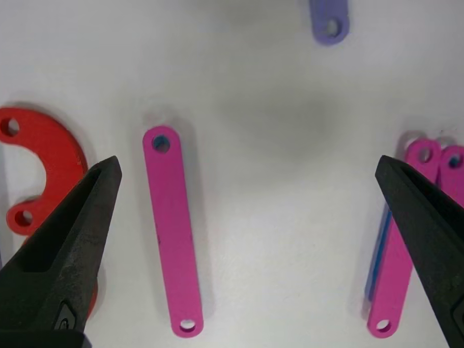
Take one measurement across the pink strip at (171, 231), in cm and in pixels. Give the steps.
Real size ≈ 2.0 cm
Edges: (156, 234), (191, 229)
Size in pixels = √((191 − 156)² + (234 − 229)²) = 35 px
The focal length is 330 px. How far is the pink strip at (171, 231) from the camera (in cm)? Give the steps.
Depth = focal length × real size ÷ size in pixels = 330 × 2.0 ÷ 35 = 18.9 cm
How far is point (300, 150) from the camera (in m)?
0.191
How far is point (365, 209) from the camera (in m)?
0.202
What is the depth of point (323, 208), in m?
0.200
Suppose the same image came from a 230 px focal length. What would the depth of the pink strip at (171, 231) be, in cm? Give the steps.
Depth = focal length × real size ÷ size in pixels = 230 × 2.0 ÷ 35 = 13.1 cm
